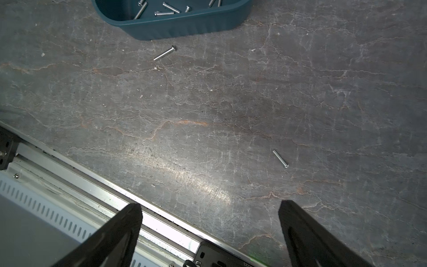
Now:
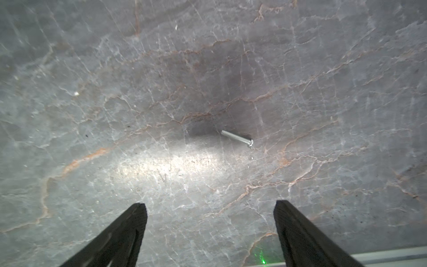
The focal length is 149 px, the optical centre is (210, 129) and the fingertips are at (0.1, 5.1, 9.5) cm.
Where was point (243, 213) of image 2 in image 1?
[260, 209]
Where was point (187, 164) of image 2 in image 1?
[243, 157]
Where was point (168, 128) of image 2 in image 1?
[245, 132]
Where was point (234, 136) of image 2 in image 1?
[279, 157]
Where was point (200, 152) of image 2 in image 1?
[254, 155]
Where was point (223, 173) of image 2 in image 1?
[260, 175]
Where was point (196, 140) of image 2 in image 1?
[256, 147]
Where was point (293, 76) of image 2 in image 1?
[325, 144]
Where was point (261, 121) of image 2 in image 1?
[297, 158]
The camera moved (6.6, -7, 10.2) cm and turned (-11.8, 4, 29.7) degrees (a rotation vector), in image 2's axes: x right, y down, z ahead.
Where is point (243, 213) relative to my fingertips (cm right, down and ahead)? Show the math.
Same point in image 1: (260, 209)
Lens distortion: small
With the camera's turn undone = (260, 209) rotated by (11.8, -4, -29.7) degrees = (269, 144)
Parallax in y = 144 − 213 = -69 px
Pixels from centre = 144 − 129 = 15 px
Depth = (focal length × move down − pixels from centre × move ahead) ÷ parallax = (149 × (-7) − 15 × 10.2) ÷ (-69) = (-1043 − 153) ÷ (-69) = -1196 ÷ (-69) = 17.3 cm
Right of the camera ≈ 3.9 cm
Down from the camera ≈ 9.1 cm
Offset = (right, down, depth) − fingertips = (3.9, 9.1, 17.3) − (0.1, 5.1, 9.5) = (3.8, 4.0, 7.8) cm
Is that point where the fingertips would close? no
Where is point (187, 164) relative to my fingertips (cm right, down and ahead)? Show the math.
Same point in image 1: (243, 157)
Lens distortion: small
With the camera's turn undone = (243, 157) rotated by (11.8, -4, -29.7) degrees = (234, 110)
Parallax in y = 110 − 164 = -54 px
Pixels from centre = 110 − 129 = -19 px
Depth = (focal length × move down − pixels from centre × move ahead) ÷ parallax = (149 × (-7) − (-19) × 10.2) ÷ (-54) = (-1043 − (-193.8)) ÷ (-54) = -849.2 ÷ (-54) = 15.7 cm
Right of the camera ≈ -2.4 cm
Down from the camera ≈ 3.4 cm
Offset = (right, down, depth) − fingertips = (-2.4, 3.4, 15.7) − (0.1, 5.1, 9.5) = (-2.5, -1.7, 6.2) cm
Is that point where the fingertips would close? no
